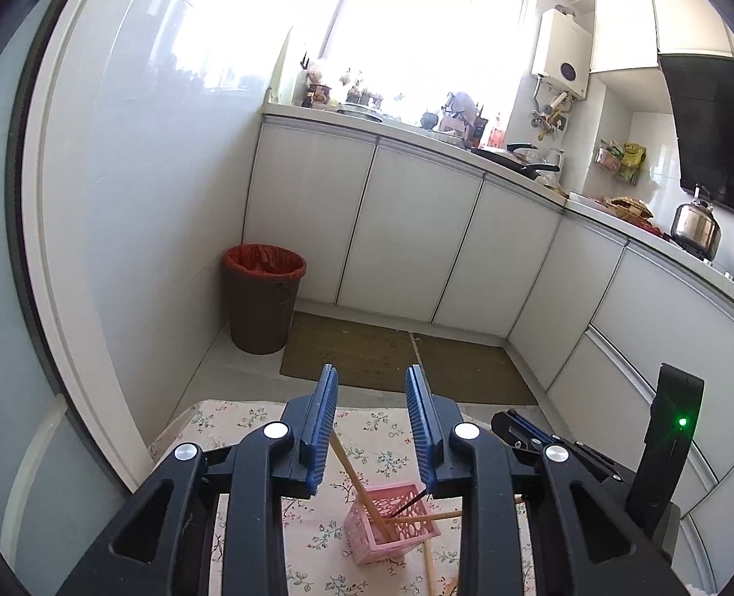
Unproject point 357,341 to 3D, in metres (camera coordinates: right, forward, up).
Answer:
(-0.037, 1.138, -0.165)

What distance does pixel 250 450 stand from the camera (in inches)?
2.64

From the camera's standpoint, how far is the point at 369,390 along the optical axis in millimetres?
923

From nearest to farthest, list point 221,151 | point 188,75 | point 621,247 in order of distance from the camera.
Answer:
point 188,75, point 221,151, point 621,247

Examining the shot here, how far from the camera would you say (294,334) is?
1.077 metres

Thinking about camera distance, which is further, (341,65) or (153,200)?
(341,65)

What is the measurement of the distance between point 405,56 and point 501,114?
633 mm

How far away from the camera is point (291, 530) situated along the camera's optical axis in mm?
282

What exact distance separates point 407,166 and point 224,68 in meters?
0.661

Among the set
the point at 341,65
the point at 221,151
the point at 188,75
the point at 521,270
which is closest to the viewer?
the point at 188,75

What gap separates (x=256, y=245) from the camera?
3.170 feet

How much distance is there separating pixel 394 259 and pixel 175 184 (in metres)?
0.787

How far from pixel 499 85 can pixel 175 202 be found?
1753 mm

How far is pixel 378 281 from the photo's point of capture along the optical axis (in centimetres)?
113.6

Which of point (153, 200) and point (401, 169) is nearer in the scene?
point (153, 200)

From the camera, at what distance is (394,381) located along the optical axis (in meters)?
0.987

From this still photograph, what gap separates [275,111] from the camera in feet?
2.671

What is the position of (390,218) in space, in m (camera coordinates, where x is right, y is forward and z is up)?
(0.082, 1.022, 0.278)

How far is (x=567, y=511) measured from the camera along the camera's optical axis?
4.2 centimetres

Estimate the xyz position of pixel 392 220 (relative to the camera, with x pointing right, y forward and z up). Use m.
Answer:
(0.088, 1.026, 0.272)

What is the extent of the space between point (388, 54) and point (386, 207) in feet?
3.426

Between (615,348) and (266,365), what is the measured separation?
1106 millimetres

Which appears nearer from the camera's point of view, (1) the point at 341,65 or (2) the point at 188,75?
(2) the point at 188,75
